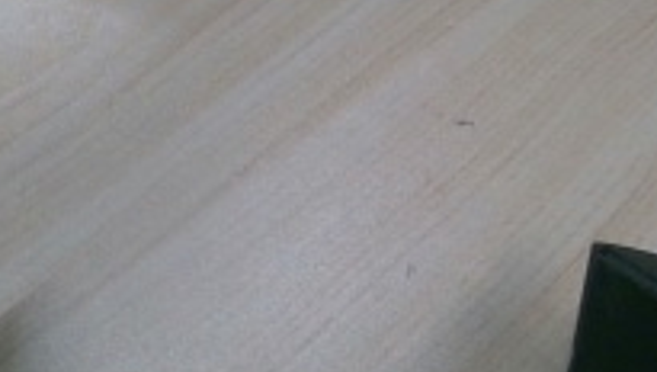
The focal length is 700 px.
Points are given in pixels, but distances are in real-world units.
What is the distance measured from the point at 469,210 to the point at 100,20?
0.255 feet

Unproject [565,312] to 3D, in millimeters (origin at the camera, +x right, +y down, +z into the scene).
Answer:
(36, 20, 115)

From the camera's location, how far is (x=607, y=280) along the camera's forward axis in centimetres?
8.9

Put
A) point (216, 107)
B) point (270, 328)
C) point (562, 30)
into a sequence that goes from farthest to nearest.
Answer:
point (562, 30) > point (216, 107) > point (270, 328)

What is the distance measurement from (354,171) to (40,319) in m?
0.058

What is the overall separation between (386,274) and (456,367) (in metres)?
0.018

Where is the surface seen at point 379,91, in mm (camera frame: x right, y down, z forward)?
(9, -17, 133)

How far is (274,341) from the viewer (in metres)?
0.105

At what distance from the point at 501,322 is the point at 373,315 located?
0.020m

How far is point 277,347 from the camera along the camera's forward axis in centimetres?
10.4

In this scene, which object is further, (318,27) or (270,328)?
(318,27)

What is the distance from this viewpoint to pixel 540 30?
0.147m

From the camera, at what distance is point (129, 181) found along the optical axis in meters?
0.116

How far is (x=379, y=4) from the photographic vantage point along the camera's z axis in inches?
5.71

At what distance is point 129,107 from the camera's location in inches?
4.88

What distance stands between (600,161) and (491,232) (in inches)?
1.02

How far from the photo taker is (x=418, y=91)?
134mm

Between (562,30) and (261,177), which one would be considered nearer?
(261,177)

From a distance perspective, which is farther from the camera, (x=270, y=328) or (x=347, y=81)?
(x=347, y=81)

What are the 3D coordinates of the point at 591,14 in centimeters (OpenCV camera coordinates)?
(5.1, -3.3, 15.0)

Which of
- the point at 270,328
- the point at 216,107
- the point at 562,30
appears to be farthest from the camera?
the point at 562,30

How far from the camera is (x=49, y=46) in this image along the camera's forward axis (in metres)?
0.129

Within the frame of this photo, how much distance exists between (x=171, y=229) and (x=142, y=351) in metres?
0.021
